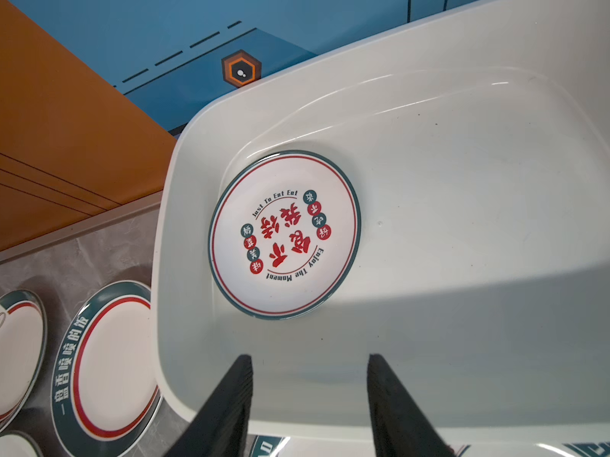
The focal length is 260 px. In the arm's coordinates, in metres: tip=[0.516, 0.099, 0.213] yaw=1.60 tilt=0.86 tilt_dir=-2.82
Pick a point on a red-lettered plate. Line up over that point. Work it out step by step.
Red-lettered plate: at (284, 233)
Where the gripper would land: (366, 336)
Error right in the picture ≈ -0.090 m
Error up in the picture ≈ 0.111 m
Picture right, in the arm's axes = (cos(yaw), sin(yaw)) = (cos(1.60), sin(1.60)) = (-0.029, 1.000)
Picture up, in the arm's axes = (-sin(yaw), cos(yaw)) = (-1.000, -0.029)
Move = error right × picture right + error up × picture up = -0.090 × (-0.029, 1.000) + 0.111 × (-1.000, -0.029) = (-0.108, -0.093) m
Goal = tip + move = (0.516, 0.099) + (-0.108, -0.093) = (0.408, 0.006) m
Distance to move = √((-0.108)² + (-0.093)²) = 0.143 m
Already lined up (within 0.02 m)? 0.143 ≥ 0.02, so no
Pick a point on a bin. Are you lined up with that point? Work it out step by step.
Bin: at (507, 206)
Where the gripper would land: (366, 336)
Error right in the picture ≈ 0.151 m
Error up in the picture ≈ 0.116 m
Picture right, in the arm's axes = (cos(yaw), sin(yaw)) = (cos(1.60), sin(1.60)) = (-0.029, 1.000)
Picture up, in the arm's axes = (-sin(yaw), cos(yaw)) = (-1.000, -0.029)
Move = error right × picture right + error up × picture up = 0.151 × (-0.029, 1.000) + 0.116 × (-1.000, -0.029) = (-0.120, 0.148) m
Goal = tip + move = (0.516, 0.099) + (-0.120, 0.148) = (0.396, 0.247) m
Distance to move = √((-0.120)² + 0.148²) = 0.191 m
Lined up (within 0.02 m)? 0.191 ≥ 0.02, so no
